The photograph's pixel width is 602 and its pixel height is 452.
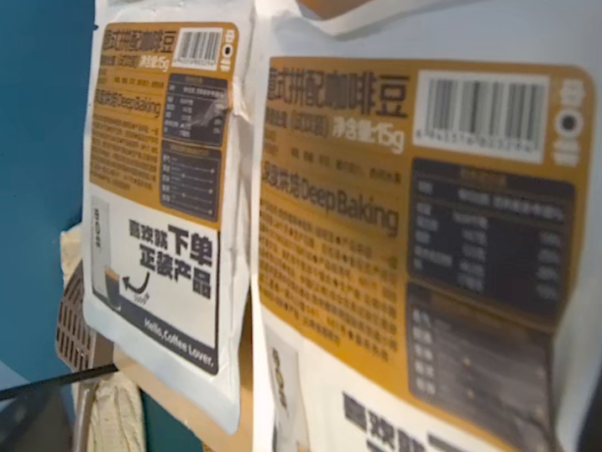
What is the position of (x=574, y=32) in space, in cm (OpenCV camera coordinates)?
(4.1, -2.7, 8.0)

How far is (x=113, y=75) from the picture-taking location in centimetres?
19.4

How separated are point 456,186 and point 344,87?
0.031m

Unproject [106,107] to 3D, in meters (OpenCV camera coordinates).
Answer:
(-0.069, -0.040, 0.198)

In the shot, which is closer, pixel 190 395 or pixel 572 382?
pixel 572 382

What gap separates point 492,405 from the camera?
0.315ft

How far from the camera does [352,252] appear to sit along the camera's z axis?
0.114 meters

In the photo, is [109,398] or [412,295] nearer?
[412,295]

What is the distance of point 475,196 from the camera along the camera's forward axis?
0.093m

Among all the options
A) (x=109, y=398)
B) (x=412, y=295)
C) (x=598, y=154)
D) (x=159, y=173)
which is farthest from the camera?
(x=109, y=398)

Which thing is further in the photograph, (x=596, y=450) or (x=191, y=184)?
(x=191, y=184)

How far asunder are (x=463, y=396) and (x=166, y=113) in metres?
0.115

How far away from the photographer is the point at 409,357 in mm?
106

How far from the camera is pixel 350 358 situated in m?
0.117

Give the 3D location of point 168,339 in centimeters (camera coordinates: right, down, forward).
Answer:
(-4.0, 3.0, 18.3)

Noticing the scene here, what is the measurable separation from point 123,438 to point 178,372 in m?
0.447

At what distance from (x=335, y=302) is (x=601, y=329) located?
50mm

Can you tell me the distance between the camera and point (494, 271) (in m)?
0.093

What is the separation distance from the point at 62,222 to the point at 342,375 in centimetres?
59.9

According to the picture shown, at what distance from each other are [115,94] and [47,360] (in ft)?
1.824

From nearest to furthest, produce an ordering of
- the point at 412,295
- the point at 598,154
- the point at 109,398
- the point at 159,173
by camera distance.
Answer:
the point at 598,154 < the point at 412,295 < the point at 159,173 < the point at 109,398

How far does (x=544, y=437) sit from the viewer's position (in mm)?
91

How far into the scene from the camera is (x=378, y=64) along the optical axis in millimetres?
105
